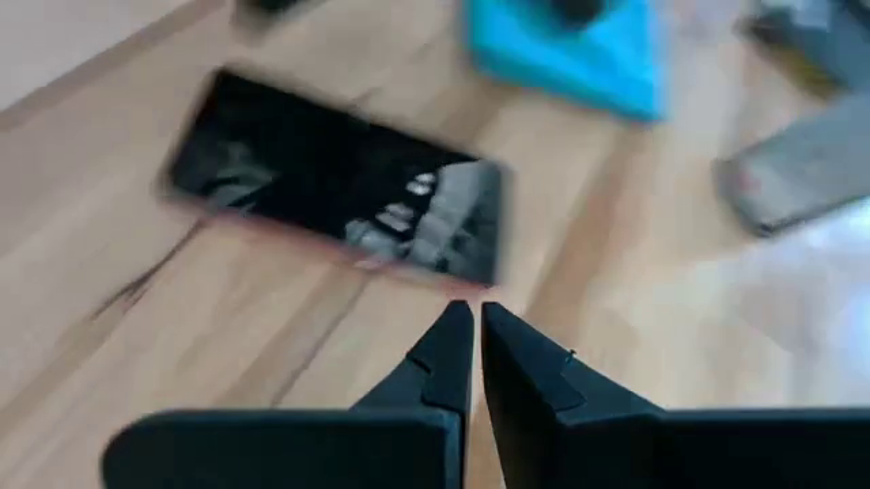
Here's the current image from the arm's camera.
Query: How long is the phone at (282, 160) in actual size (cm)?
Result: approx. 14.0 centimetres
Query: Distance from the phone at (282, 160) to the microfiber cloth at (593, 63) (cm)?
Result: approx. 19.6 centimetres
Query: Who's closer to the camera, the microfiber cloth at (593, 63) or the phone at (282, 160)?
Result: the phone
